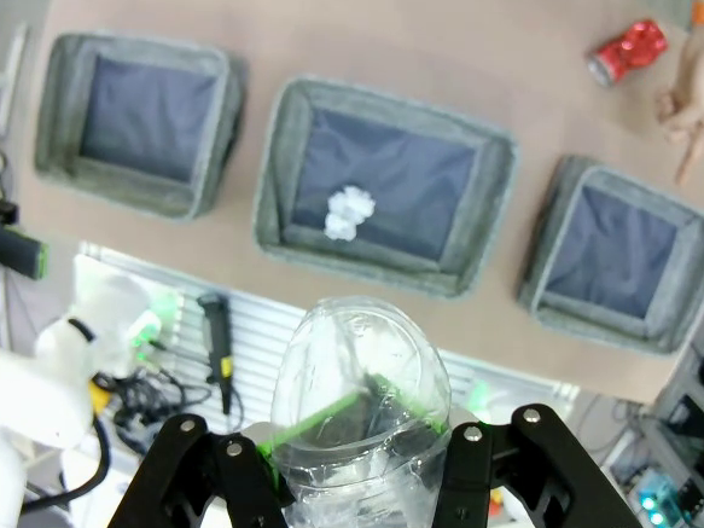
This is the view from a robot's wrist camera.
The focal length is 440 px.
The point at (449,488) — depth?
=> 86 mm.
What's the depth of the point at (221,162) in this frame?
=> 554 mm.
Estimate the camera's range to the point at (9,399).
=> 434 mm.
